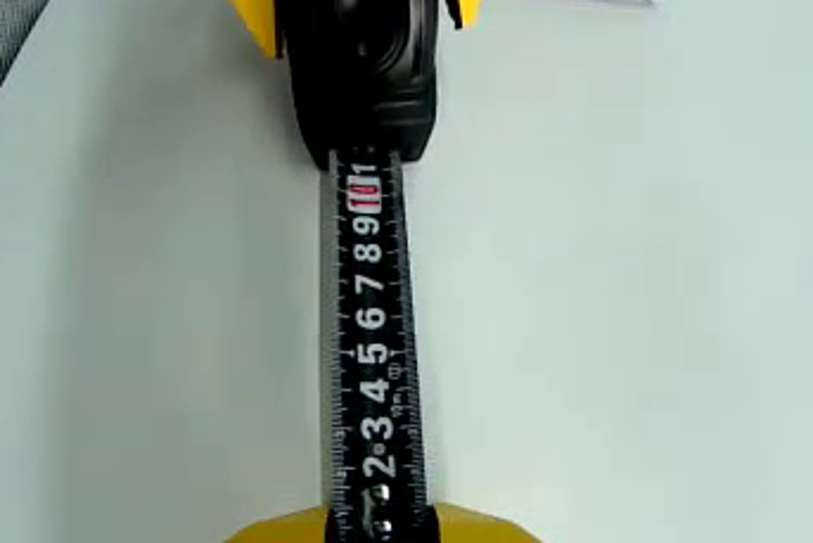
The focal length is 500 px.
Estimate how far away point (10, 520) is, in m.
0.119
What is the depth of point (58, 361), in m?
0.141
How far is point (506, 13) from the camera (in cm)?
19.9
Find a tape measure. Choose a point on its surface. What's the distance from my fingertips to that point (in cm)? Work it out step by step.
Where the fingertips would meet: at (398, 504), depth ≈ 12.5 cm
Tape measure: at (375, 387), depth ≈ 12.6 cm
Forward = object depth - fingertip depth = 12.6 - 12.5 = 0.1 cm
Right of the fingertips ≈ -0.6 cm
Down from the fingertips ≈ -3.3 cm
Straight-line distance = sqrt(forward^2 + right^2 + down^2) = sqrt(0.1^2 + (-0.6)^2 + (-3.3)^2) = 3.4 cm
